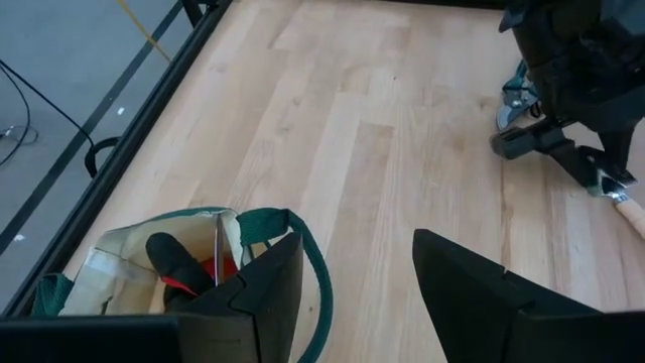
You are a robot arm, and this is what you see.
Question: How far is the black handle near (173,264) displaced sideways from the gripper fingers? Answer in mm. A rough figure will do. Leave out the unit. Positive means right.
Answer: -123

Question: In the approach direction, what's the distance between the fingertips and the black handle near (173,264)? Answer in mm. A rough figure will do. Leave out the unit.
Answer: 110

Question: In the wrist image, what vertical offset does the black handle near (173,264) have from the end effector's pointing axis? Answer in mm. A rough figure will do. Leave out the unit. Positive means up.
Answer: -83

